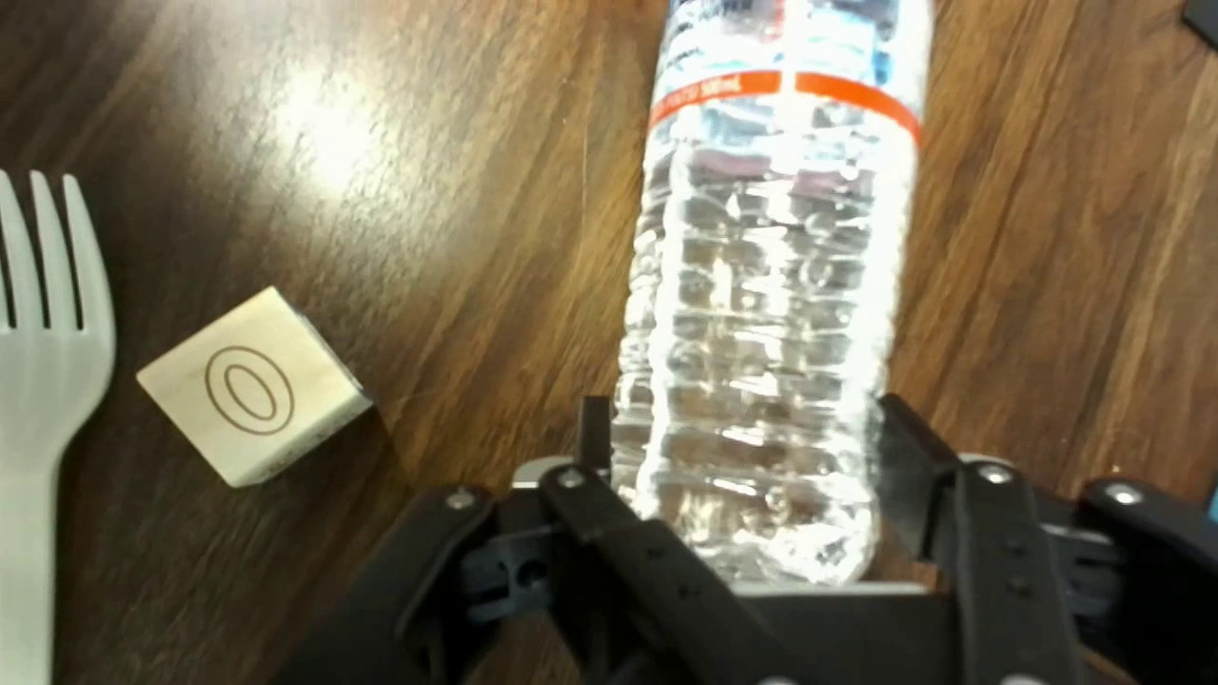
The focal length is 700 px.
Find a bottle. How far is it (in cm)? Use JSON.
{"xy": [780, 163], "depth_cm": 13.7}
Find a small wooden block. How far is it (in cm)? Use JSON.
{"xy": [251, 386], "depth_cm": 13.8}
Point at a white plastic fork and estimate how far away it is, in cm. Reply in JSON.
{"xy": [57, 350], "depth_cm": 15.2}
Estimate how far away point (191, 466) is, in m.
0.16
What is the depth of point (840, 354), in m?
0.14
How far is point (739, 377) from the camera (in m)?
0.14
